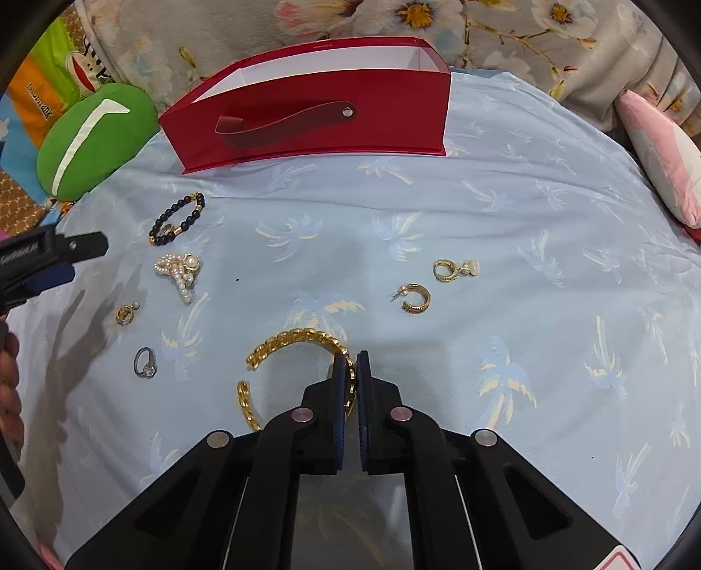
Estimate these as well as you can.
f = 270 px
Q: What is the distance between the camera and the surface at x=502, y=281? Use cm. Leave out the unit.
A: 15.0
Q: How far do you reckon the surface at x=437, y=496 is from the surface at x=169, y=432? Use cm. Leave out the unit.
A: 13.7
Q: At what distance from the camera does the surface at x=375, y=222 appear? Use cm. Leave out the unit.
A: 18.5
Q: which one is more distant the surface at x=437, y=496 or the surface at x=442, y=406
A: surface at x=442, y=406
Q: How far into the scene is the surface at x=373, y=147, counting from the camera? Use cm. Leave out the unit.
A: 25.2
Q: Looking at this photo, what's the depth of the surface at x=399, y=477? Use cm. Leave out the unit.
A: 9.7
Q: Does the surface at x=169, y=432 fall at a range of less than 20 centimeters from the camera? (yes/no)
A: Yes
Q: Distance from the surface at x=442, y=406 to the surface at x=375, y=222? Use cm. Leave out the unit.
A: 12.7
